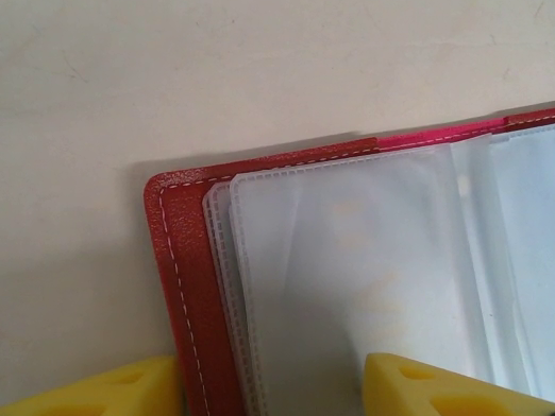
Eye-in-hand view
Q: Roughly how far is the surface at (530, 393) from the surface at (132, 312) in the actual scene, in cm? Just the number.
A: 10.8
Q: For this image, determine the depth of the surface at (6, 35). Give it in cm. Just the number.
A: 8.6
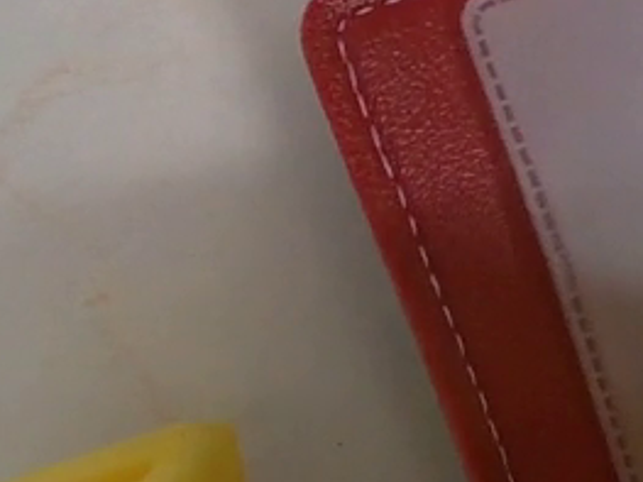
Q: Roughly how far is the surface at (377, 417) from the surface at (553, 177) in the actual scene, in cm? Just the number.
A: 3.1
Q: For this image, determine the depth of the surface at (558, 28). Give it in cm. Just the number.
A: 9.4
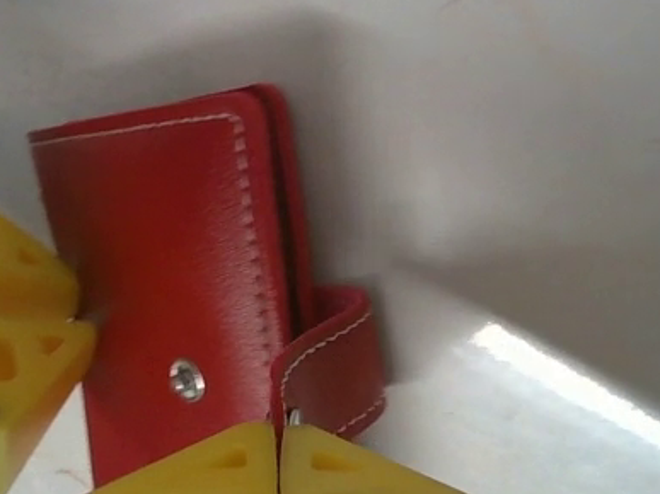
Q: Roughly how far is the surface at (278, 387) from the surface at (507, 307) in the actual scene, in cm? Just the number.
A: 4.2
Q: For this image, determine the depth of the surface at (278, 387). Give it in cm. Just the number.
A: 9.9
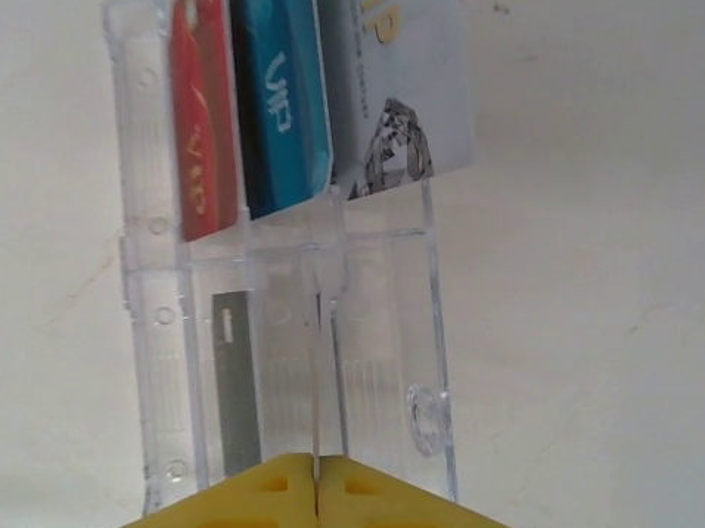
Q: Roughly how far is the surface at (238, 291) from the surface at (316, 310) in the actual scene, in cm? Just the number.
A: 3.2
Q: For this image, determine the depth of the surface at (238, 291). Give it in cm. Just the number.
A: 22.7
